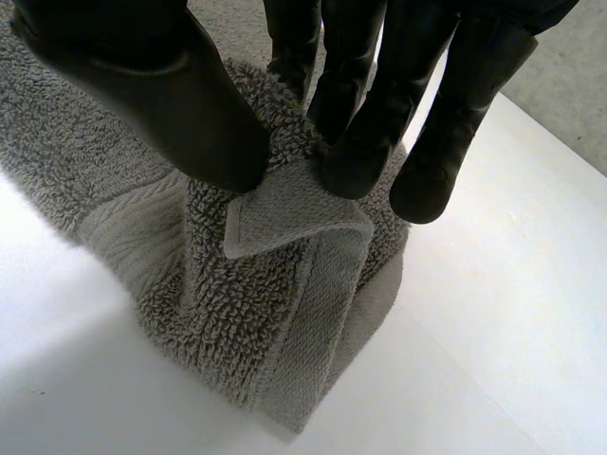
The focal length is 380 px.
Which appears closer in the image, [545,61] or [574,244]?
[574,244]

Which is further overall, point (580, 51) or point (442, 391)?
point (580, 51)

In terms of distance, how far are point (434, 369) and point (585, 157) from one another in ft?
1.822

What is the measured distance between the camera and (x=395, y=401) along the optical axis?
0.162 meters

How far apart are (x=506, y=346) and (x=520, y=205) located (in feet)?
0.555

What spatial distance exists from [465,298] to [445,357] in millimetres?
45

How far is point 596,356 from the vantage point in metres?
0.234

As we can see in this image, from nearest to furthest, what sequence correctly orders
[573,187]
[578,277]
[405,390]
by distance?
[405,390], [578,277], [573,187]

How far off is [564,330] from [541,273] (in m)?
0.044

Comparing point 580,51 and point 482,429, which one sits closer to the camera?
point 482,429

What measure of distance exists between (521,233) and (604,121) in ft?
1.273

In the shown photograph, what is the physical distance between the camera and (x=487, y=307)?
220 mm

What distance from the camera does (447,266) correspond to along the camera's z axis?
0.748 feet

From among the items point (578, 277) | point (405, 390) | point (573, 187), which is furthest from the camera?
point (573, 187)

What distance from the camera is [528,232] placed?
0.299 meters

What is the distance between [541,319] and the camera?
0.233 metres

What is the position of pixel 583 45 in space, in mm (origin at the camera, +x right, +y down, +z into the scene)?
(395, -250, 516)

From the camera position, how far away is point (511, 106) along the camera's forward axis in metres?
0.564

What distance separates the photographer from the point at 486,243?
0.262 metres

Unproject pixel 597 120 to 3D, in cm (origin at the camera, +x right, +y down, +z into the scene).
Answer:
(43.1, -15.0, 53.6)

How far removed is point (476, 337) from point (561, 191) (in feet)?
0.988

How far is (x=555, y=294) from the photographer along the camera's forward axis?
25.6 centimetres

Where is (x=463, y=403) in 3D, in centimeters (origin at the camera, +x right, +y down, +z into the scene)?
(7.8, 8.6, 17.8)
